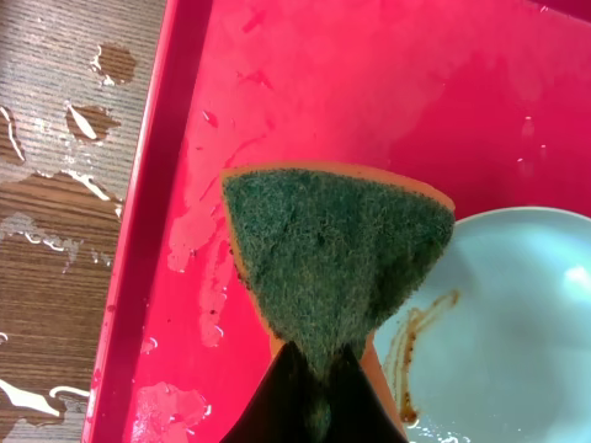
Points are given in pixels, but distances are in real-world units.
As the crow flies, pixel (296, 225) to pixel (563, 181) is 16.9 cm.
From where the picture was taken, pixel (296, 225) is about 8.7 cm away.
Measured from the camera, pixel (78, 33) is 16.6 cm away.
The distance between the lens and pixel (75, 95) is 16.8 cm.
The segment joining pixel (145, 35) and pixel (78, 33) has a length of 2.6 cm.
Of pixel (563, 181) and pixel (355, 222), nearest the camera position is pixel (355, 222).
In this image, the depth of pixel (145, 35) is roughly 16.9 cm.
